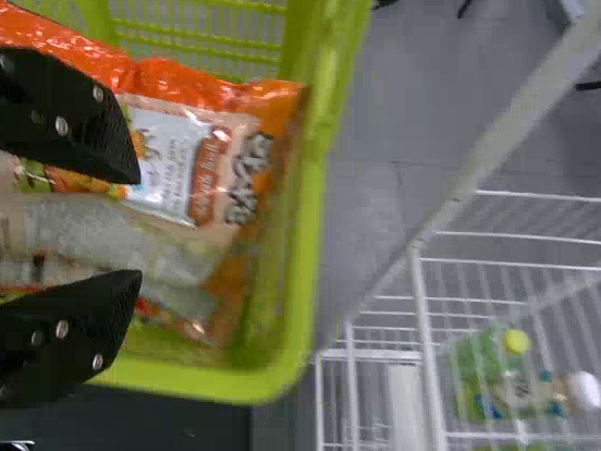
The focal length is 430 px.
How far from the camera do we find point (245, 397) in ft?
0.596

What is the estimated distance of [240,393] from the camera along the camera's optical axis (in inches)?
7.15

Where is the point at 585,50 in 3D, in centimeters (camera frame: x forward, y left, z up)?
(21.8, -14.3, 8.8)

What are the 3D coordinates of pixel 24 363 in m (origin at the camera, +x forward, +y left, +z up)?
(0.116, 0.077, -0.038)

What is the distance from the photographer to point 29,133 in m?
0.123

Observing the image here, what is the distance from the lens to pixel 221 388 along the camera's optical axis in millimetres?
181

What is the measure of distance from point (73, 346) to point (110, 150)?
0.224 ft

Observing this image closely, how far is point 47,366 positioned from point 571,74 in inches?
10.85

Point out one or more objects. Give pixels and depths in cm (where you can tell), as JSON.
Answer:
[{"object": "beige bag", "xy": [121, 234]}, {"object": "green basket", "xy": [307, 206], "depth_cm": 24.0}, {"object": "orange bag", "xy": [253, 173]}]

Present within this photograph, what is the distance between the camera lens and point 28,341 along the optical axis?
0.384 ft

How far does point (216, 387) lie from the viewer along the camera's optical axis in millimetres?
181

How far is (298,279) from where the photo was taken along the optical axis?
212 millimetres

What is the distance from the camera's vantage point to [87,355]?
136 millimetres
